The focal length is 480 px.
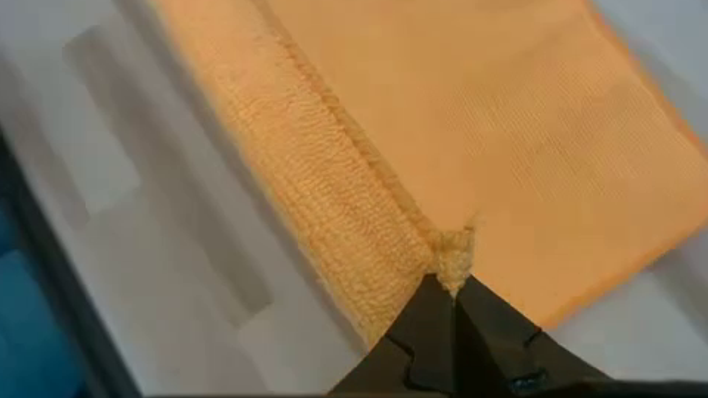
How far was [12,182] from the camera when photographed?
281mm

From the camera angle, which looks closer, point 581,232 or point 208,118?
point 581,232

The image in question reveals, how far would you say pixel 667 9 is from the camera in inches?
9.53

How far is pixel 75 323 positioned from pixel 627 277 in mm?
274

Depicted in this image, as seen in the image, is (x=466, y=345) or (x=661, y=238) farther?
(x=661, y=238)

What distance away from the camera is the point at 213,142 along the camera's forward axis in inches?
10.51

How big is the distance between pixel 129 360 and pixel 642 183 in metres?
0.267

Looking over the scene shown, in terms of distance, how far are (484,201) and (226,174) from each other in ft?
0.444

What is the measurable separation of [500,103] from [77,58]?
0.244m

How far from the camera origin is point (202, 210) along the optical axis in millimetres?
259

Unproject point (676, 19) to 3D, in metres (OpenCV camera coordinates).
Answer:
(0.170, -0.095, 0.240)

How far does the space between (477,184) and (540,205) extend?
0.104 feet

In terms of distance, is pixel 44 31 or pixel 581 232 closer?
pixel 581 232

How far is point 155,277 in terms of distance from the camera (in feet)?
0.834

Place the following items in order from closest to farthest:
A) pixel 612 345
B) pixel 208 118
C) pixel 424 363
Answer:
pixel 424 363
pixel 612 345
pixel 208 118

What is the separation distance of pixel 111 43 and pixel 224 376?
20.2cm

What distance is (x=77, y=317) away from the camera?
255mm

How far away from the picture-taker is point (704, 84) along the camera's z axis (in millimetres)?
230

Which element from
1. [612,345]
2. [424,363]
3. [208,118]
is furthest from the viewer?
[208,118]

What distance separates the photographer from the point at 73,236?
0.877 ft

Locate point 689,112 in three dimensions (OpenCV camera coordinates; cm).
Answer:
(16.9, -4.4, 22.7)

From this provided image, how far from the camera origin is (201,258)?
0.828ft

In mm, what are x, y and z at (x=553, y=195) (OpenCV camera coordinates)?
(96, -2, 222)
